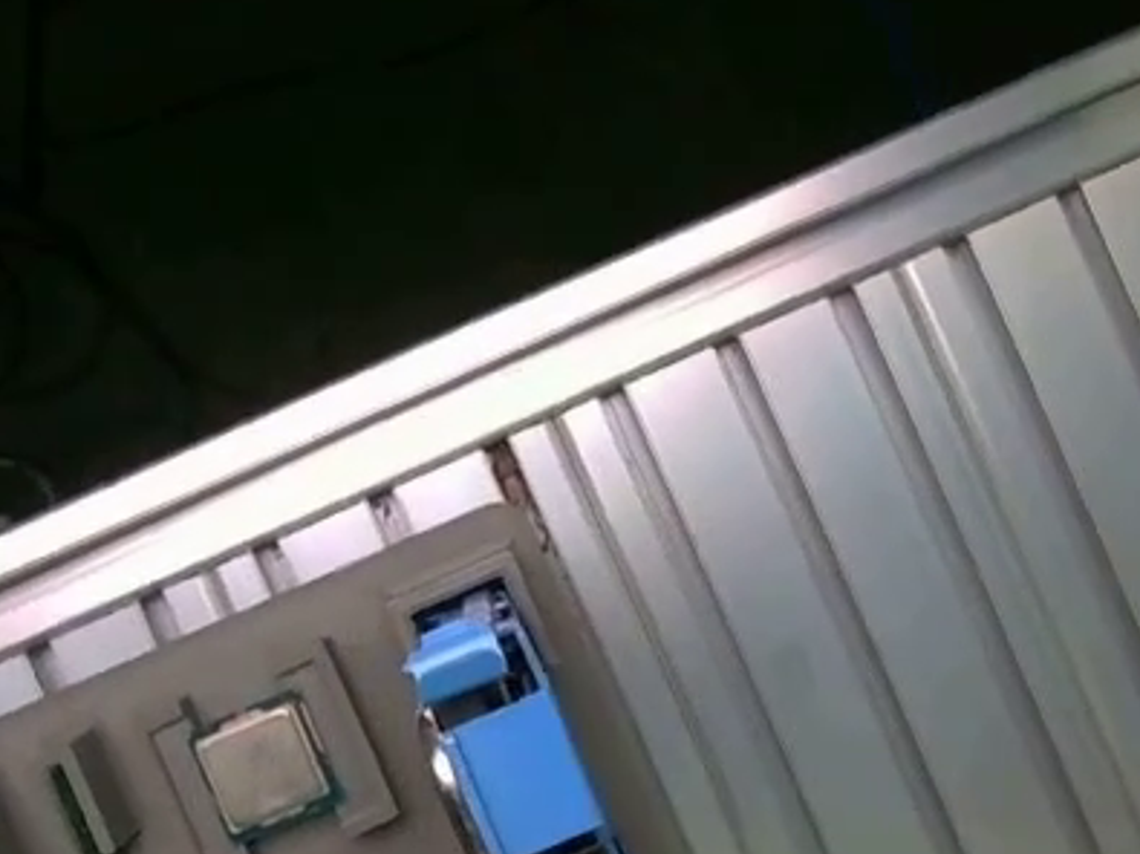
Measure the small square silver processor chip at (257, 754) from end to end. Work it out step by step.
Physical span ≈ 3.5 cm
Endpoints: (241, 713), (284, 820)
Apparent span = sqrt((284 - 241)^2 + (820 - 713)^2) = 115 px
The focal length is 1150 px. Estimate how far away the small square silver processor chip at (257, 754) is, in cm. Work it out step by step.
Depth = focal length * physical span / apparent span = 1150 * 3.5 / 115 = 35.0 cm
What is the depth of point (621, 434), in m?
0.366
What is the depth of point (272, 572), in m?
0.365
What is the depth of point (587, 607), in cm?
36.2
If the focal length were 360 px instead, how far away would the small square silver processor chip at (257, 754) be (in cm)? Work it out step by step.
Depth = focal length * physical span / apparent span = 360 * 3.5 / 115 = 11.0 cm
